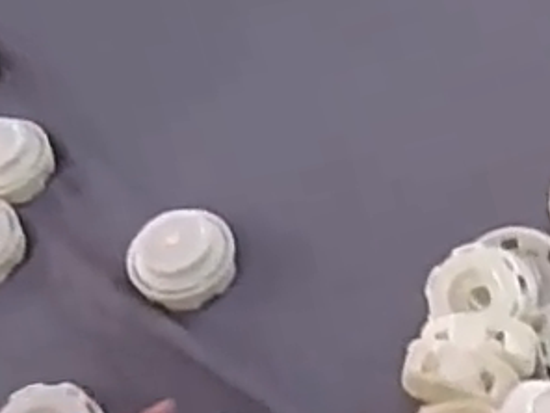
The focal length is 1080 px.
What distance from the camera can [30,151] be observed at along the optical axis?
0.73 m

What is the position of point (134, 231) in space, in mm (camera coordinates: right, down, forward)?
(-81, 15, 672)

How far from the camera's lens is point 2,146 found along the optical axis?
728 mm

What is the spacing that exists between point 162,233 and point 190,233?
1.6 centimetres

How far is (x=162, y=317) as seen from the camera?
656mm

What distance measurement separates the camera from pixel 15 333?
67.6 centimetres

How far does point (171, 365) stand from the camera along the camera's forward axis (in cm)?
64.8

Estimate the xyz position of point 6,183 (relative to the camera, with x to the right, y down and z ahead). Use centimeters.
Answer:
(-16.4, -1.5, 72.4)

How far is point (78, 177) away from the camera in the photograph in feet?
2.38

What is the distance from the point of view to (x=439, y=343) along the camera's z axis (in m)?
0.54

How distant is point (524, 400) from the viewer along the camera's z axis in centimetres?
52.8

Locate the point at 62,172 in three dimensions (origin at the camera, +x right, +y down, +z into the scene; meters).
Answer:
(-0.132, -0.022, 0.732)

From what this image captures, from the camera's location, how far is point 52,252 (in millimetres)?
685
